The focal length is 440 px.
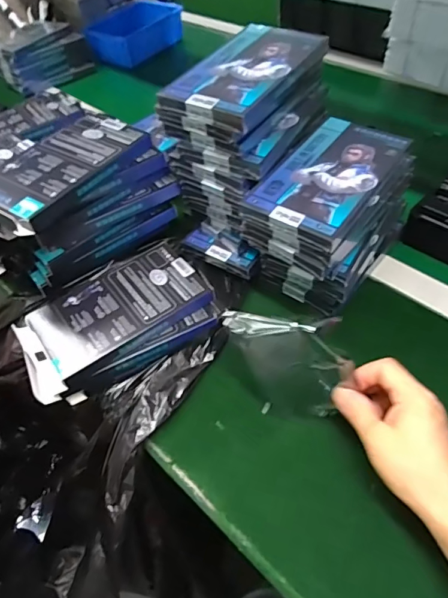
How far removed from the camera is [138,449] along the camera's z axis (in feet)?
1.274

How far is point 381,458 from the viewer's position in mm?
321

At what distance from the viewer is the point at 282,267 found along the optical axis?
46.3cm

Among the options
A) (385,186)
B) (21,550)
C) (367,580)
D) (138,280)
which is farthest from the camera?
(21,550)

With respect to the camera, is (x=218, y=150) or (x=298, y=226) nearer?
(x=298, y=226)

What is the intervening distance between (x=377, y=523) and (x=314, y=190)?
0.925 ft

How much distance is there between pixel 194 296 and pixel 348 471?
21.2 centimetres

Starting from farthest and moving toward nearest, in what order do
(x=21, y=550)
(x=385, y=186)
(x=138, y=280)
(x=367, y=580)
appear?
(x=21, y=550)
(x=138, y=280)
(x=385, y=186)
(x=367, y=580)

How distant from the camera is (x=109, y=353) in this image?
1.323 feet

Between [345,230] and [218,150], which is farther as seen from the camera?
[218,150]

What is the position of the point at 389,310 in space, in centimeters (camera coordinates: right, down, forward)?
(18.8, 1.3, 49.5)

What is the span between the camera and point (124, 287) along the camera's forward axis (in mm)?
452

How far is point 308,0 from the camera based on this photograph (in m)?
0.908

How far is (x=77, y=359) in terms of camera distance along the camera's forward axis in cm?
40.1

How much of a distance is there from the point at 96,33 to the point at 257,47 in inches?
23.68

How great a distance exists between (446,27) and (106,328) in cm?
72.4

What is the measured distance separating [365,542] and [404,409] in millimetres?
109

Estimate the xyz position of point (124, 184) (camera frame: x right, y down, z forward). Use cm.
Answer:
(-10.5, -12.1, 46.0)

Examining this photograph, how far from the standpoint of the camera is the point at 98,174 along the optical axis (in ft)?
1.402

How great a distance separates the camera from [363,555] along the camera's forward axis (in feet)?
1.091

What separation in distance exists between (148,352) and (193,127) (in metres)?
0.219

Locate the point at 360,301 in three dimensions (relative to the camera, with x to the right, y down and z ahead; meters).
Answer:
(0.159, 0.003, 0.509)

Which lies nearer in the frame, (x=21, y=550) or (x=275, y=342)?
(x=275, y=342)
